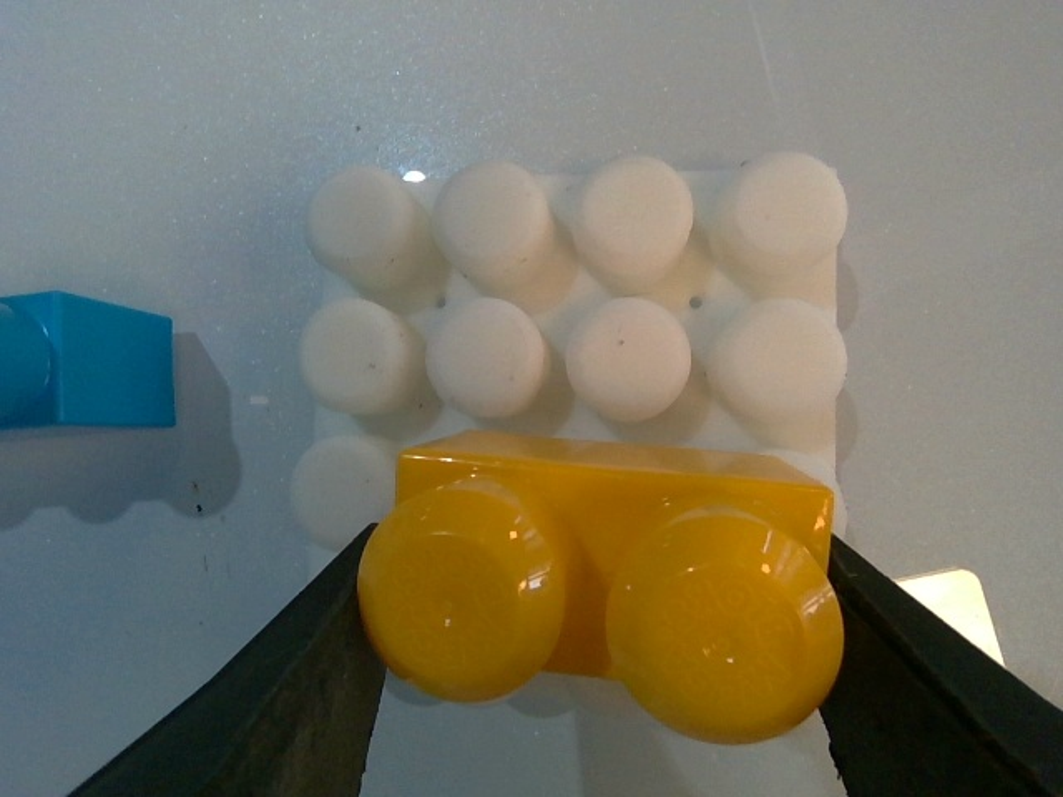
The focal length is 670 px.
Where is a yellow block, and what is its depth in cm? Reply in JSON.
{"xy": [655, 568], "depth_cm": 7.5}
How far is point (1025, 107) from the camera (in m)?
0.15
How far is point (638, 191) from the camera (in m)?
0.14
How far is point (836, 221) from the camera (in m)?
0.13
